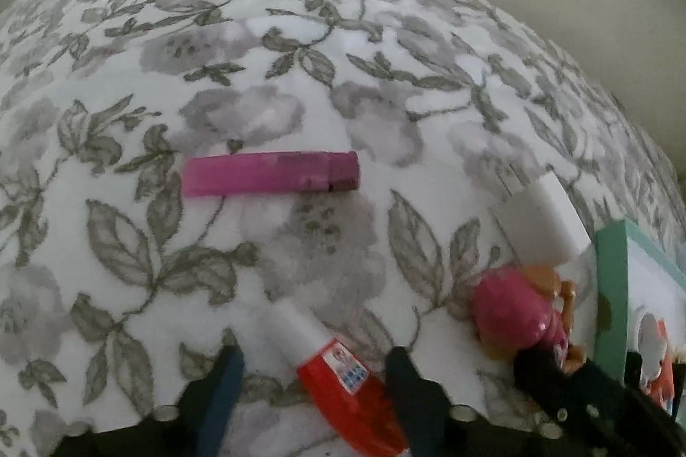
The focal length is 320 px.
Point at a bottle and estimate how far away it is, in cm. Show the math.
Location: (347, 394)
Opposite edges: (311, 397), (359, 361)
Apparent size = √((359 - 311)² + (397 - 361)²) = 60 px
Physical size ≈ 2.2 cm
Depth = focal length · physical size / apparent size = 320 · 2.2 / 60 = 11.7 cm
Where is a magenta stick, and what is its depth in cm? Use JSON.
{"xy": [267, 171], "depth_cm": 13.3}
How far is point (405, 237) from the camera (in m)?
0.143
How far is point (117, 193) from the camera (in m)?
0.133
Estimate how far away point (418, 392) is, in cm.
9.0
